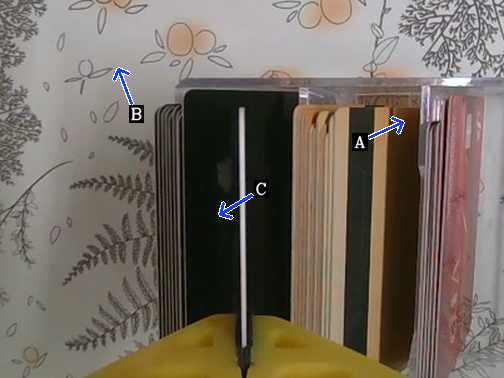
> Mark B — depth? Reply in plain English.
The estimated depth of mark B from the camera is 0.195 metres.
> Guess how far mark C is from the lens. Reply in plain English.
The camera sees mark C at a depth of 0.128 metres.
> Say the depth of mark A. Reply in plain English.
In this image, the depth of mark A is roughly 0.145 metres.
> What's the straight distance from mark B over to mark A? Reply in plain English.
In the real scene, mark B and mark A are separated by 0.114 metres, point to point.
